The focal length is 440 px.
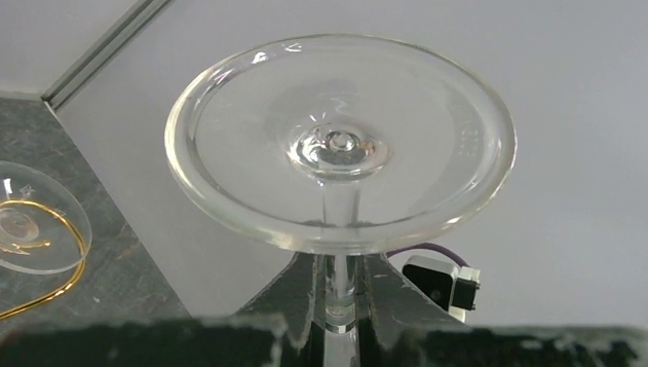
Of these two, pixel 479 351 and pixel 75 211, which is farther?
pixel 75 211

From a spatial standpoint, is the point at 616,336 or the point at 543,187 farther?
the point at 543,187

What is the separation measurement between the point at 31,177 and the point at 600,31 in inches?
34.83

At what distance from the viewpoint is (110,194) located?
0.827 metres

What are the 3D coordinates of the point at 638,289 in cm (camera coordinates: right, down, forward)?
(48.1, 16.2, 64.3)

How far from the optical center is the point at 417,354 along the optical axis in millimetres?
32

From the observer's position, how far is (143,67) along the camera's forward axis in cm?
82.6

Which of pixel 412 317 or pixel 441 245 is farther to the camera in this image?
pixel 441 245

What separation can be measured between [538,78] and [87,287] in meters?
0.738

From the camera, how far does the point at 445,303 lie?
34.4 centimetres

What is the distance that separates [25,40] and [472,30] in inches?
27.57

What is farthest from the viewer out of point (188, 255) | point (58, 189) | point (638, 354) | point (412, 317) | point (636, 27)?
point (188, 255)

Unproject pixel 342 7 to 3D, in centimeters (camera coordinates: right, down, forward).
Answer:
(3.1, -28.7, 72.0)

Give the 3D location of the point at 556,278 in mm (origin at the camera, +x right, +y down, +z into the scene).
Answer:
(366, 149, 674)

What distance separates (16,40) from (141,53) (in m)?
0.183

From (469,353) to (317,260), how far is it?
0.260ft

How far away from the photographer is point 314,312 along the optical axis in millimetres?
80

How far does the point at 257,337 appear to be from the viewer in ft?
0.111

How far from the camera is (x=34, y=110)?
0.800 m

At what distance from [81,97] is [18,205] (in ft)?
2.358

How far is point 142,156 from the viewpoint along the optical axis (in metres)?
0.846

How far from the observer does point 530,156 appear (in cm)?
66.6

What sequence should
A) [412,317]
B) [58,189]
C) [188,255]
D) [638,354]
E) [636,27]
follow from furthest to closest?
[188,255]
[58,189]
[636,27]
[412,317]
[638,354]
